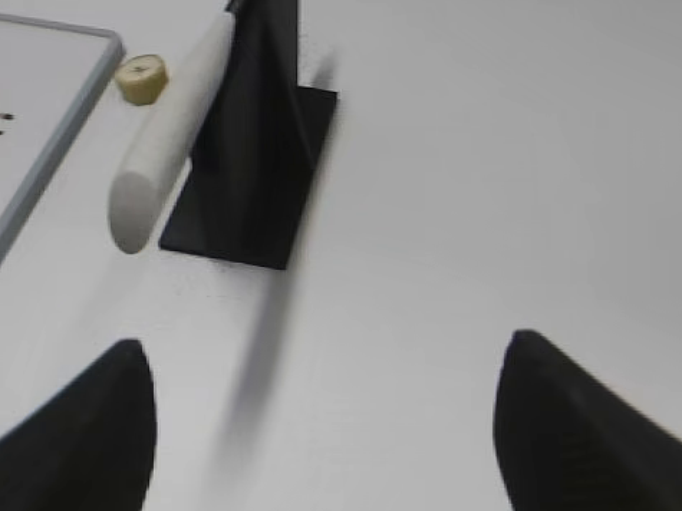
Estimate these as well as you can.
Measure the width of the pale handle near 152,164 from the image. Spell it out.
twenty millimetres
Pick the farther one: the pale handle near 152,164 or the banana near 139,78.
the banana
